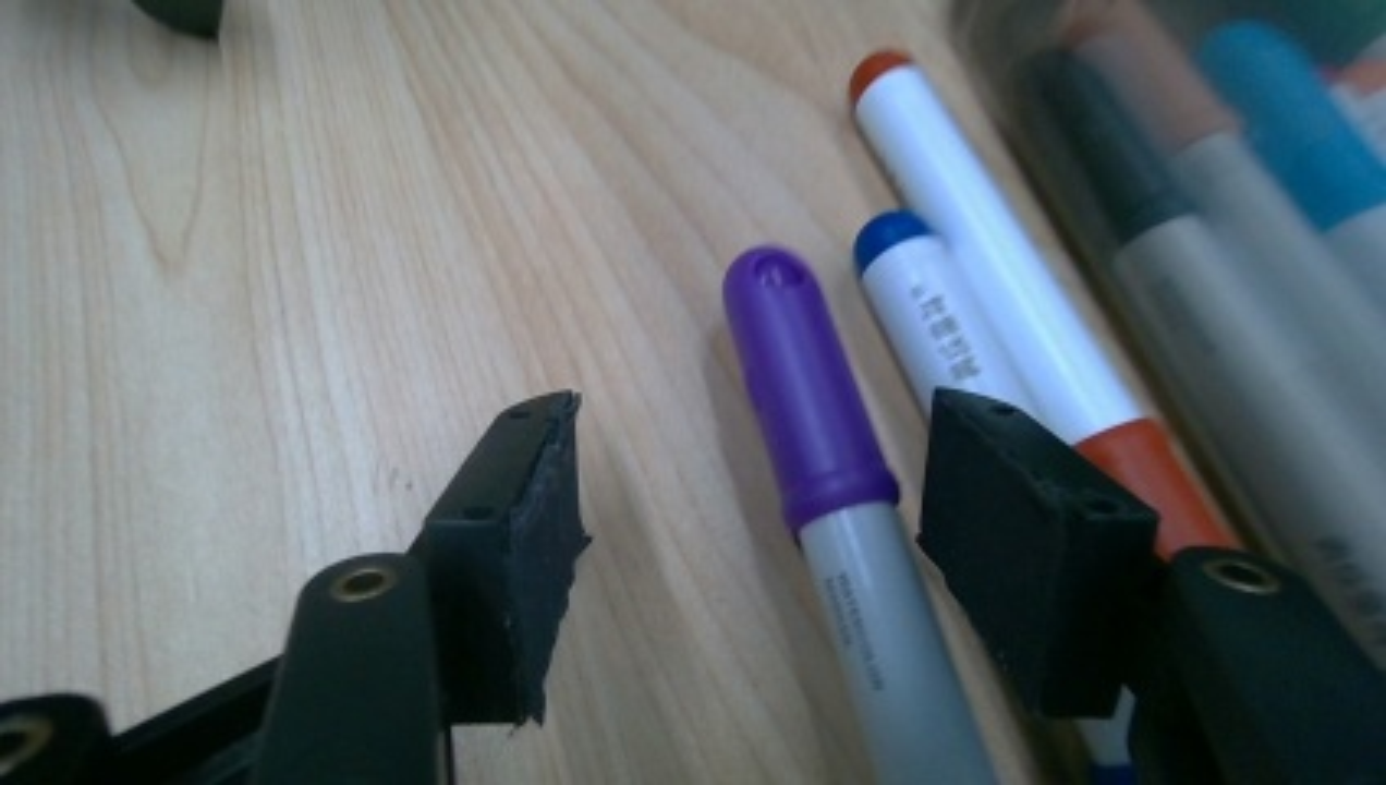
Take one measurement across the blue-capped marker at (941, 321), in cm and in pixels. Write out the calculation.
Real size ~ 1.4 cm
Opposite edges: (894, 348), (971, 305)
Size in pixels = sqrt((971 - 894)**2 + (348 - 305)**2) = 88 px
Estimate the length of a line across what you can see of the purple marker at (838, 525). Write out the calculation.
Real size ~ 1.4 cm
Opposite edges: (799, 539), (895, 507)
Size in pixels = sqrt((895 - 799)**2 + (539 - 507)**2) = 101 px
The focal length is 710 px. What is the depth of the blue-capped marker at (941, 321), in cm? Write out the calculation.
Distance = focal length * real size / size in pixels = 710 * 1.4 / 88 = 11.3 cm
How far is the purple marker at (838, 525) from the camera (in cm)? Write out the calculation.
Distance = focal length * real size / size in pixels = 710 * 1.4 / 101 = 9.8 cm
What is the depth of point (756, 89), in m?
0.155
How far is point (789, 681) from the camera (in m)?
0.101
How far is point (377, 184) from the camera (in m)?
0.136
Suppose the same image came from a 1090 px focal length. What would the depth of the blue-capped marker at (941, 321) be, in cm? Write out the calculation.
Distance = focal length * real size / size in pixels = 1090 * 1.4 / 88 = 17.3 cm
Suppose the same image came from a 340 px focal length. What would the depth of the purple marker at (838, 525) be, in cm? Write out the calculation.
Distance = focal length * real size / size in pixels = 340 * 1.4 / 101 = 4.7 cm
